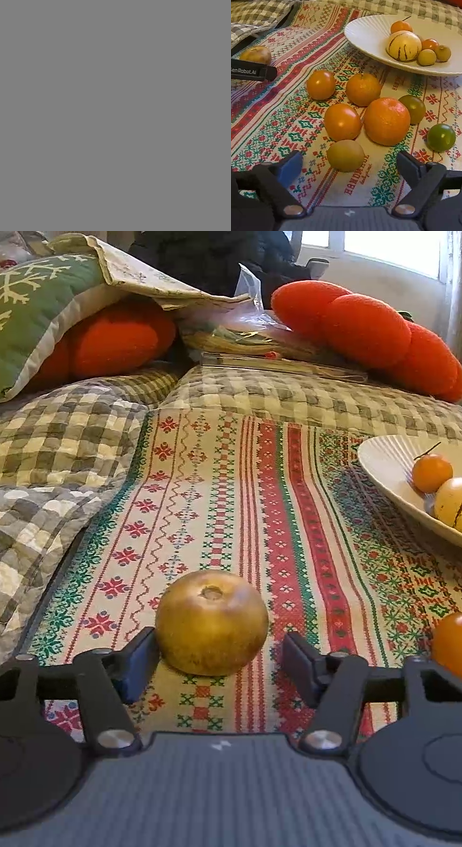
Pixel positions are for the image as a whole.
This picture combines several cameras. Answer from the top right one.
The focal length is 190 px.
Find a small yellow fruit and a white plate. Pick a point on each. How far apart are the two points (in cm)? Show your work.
Small yellow fruit: pixel (346, 155), depth ≈ 14.3 cm
White plate: pixel (365, 37), depth ≈ 28.6 cm
Difference across the image ≈ 15.4 cm
Depth difference = 28.6 − 14.3 = 14.3 cm
Distance = √(difference across the image² + depth difference²) = √(15.4² + 14.3²) = 21.0 cm
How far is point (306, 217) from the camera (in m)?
0.053
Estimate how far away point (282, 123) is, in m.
0.189
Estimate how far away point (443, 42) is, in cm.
28.9
